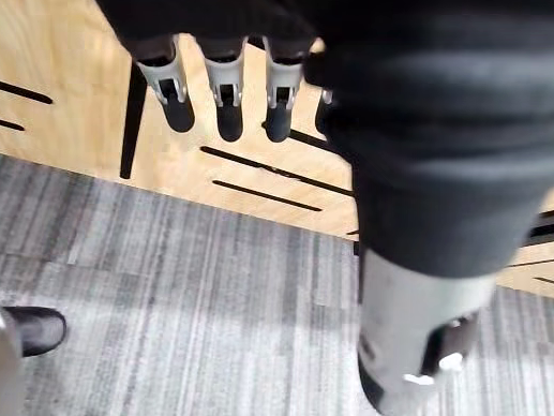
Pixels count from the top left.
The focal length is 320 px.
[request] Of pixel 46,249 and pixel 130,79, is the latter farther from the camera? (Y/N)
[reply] N
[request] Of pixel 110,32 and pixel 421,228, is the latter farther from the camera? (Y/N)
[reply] N
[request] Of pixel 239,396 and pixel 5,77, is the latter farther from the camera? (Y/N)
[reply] N
